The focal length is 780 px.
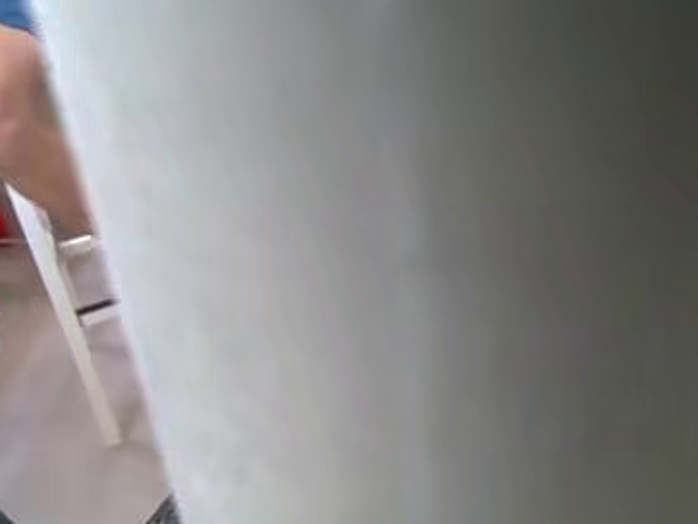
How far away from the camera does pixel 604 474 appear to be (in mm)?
50

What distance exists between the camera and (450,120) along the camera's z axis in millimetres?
43

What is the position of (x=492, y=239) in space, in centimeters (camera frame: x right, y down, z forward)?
(0.8, -0.1, 4.5)

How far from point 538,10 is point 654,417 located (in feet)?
0.086

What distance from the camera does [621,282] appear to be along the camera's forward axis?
0.148 ft

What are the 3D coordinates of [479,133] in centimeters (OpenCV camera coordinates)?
(0.7, -0.7, 4.3)

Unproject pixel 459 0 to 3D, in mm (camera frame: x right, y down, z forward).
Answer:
(6, -14, 41)

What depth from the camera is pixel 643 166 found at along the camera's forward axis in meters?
0.042

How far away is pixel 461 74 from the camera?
4.2 centimetres

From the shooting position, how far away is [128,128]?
0.165 feet

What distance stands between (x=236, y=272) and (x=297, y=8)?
0.055 ft

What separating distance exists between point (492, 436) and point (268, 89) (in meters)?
0.026

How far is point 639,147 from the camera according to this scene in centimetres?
4.2

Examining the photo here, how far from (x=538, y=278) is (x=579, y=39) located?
0.045 ft

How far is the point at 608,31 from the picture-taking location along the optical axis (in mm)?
40

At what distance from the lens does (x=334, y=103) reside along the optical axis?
44 mm

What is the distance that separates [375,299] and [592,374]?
0.047ft

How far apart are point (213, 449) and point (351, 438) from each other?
0.012m
